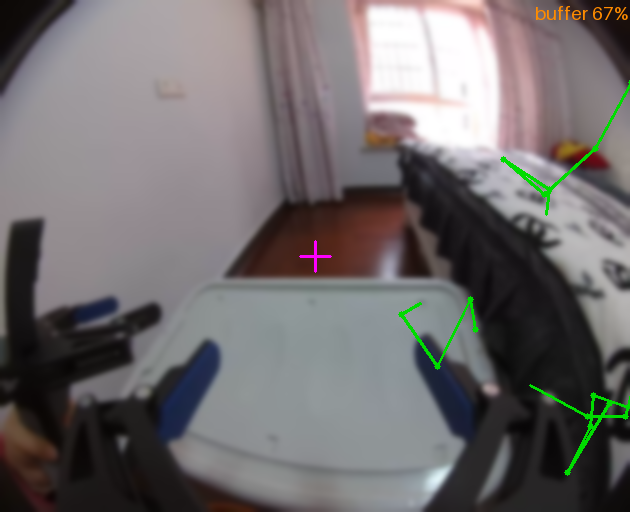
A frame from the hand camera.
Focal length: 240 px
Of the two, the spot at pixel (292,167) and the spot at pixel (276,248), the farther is the spot at pixel (292,167).
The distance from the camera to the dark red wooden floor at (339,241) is 5 feet.
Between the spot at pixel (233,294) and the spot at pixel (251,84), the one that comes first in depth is the spot at pixel (233,294).
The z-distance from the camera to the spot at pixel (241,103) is 4 feet.
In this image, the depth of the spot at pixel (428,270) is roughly 4 feet.
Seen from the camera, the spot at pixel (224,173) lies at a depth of 4 feet.
